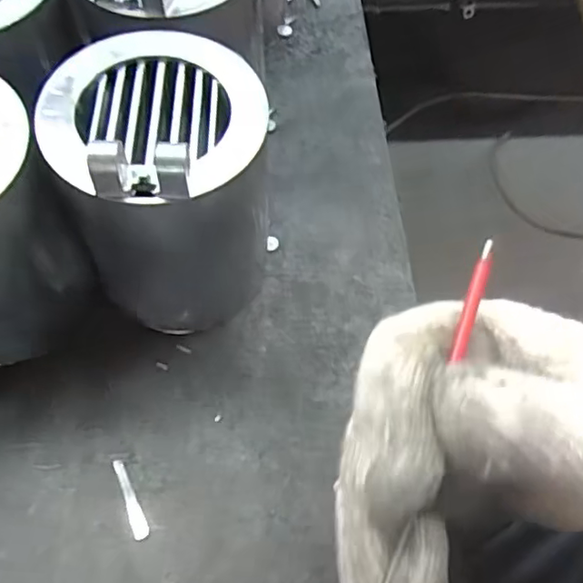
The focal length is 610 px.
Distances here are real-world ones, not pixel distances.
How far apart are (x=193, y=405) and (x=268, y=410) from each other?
0.036 m

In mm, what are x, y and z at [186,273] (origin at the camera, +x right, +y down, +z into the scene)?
(-56, -9, 323)

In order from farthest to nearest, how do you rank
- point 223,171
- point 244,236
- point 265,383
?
point 244,236 → point 265,383 → point 223,171

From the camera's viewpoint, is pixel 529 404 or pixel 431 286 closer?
pixel 529 404

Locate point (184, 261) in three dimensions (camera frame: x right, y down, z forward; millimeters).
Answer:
(-57, -16, 325)

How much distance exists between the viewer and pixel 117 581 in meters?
0.255

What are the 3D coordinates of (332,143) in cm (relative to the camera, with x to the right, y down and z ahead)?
(2.6, -9.2, 37.6)

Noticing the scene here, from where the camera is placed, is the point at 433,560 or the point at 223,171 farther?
the point at 223,171

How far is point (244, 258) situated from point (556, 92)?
1.233 metres

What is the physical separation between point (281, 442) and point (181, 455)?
4.7 cm

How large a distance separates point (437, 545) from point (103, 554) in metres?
0.157

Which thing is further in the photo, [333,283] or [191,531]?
[333,283]

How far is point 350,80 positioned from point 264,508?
0.276 metres

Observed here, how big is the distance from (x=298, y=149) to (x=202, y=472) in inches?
7.78

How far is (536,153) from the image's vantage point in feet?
4.180

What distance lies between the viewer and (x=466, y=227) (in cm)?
117.5

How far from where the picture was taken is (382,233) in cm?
34.3

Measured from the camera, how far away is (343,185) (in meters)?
0.358

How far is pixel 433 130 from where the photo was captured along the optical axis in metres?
1.278

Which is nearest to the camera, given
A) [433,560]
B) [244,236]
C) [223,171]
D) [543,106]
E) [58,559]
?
[433,560]

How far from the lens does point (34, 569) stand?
0.255 metres

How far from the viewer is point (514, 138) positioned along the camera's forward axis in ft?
4.237

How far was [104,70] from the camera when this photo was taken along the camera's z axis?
0.803ft
